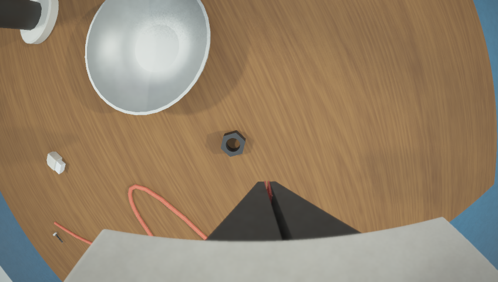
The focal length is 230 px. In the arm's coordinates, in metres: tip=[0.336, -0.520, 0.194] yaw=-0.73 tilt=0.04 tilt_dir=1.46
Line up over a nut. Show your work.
Nut: pixel (229, 149)
Spot straight below the gripper: (258, 126)
Gap right in the image ≈ -0.033 m
Gap up in the image ≈ -0.026 m
Image right, in the arm's axes = (cos(yaw), sin(yaw)) = (cos(-0.73), sin(-0.73)) = (0.745, -0.667)
Image up, in the arm's axes = (-sin(yaw), cos(yaw)) = (0.667, 0.745)
Move = gap right · image right + gap up · image up = -0.033 · (0.745, -0.667) + (-0.026) · (0.667, 0.745) = (-0.042, 0.003) m
Target = tip + move = (0.336, -0.520) + (-0.042, 0.003) = (0.294, -0.517) m
Distance to move = √((-0.042)² + 0.003²) = 0.042 m
Lined up already (within 0.02 m)? 0.042 ≥ 0.02, so no
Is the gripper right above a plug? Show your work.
Plug: pixel (56, 162)
Spot straight below the gripper: (258, 126)
Gap right in the image ≈ -0.314 m
Gap up in the image ≈ -0.051 m
Image right, in the arm's axes = (cos(yaw), sin(yaw)) = (cos(-0.73), sin(-0.73)) = (0.745, -0.667)
Image up, in the arm's axes = (-sin(yaw), cos(yaw)) = (0.667, 0.745)
Move = gap right · image right + gap up · image up = -0.314 · (0.745, -0.667) + (-0.051) · (0.667, 0.745) = (-0.268, 0.171) m
Target = tip + move = (0.336, -0.520) + (-0.268, 0.171) = (0.068, -0.349) m
Distance to move = √((-0.268)² + 0.171²) = 0.318 m
Lined up (within 0.02 m)? 0.318 ≥ 0.02, so no
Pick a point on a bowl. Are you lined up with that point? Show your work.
Bowl: pixel (147, 52)
Spot straight below the gripper: (258, 126)
Gap right in the image ≈ -0.133 m
Gap up in the image ≈ 0.092 m
Image right, in the arm's axes = (cos(yaw), sin(yaw)) = (cos(-0.73), sin(-0.73)) = (0.745, -0.667)
Image up, in the arm's axes = (-sin(yaw), cos(yaw)) = (0.667, 0.745)
Move = gap right · image right + gap up · image up = -0.133 · (0.745, -0.667) + 0.092 · (0.667, 0.745) = (-0.038, 0.157) m
Target = tip + move = (0.336, -0.520) + (-0.038, 0.157) = (0.298, -0.363) m
Distance to move = √((-0.038)² + 0.157²) = 0.162 m
Lined up (within 0.02 m)? 0.162 ≥ 0.02, so no
